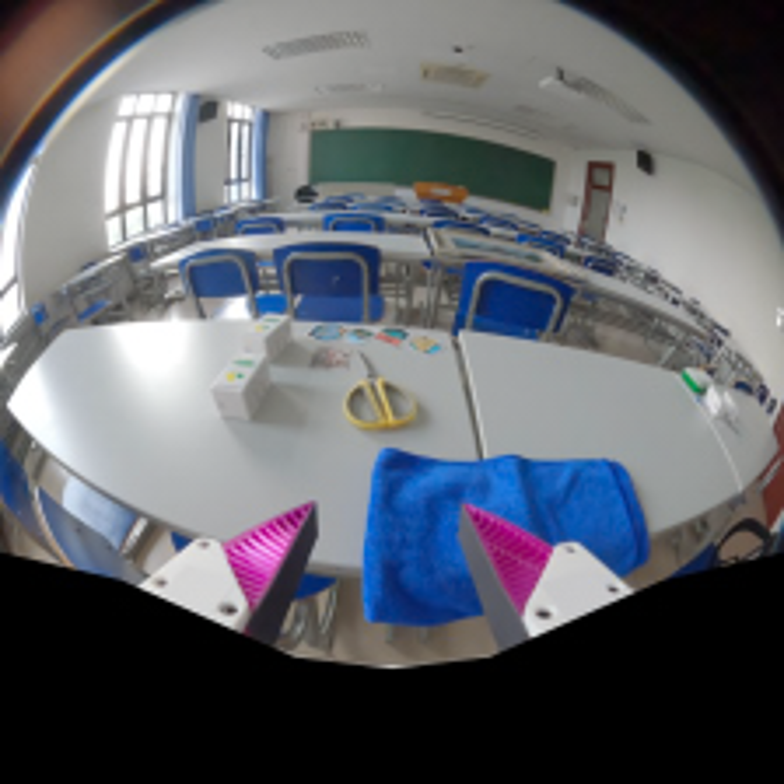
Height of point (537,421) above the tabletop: 0 in
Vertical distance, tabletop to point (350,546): 0 in
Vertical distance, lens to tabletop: 9 in
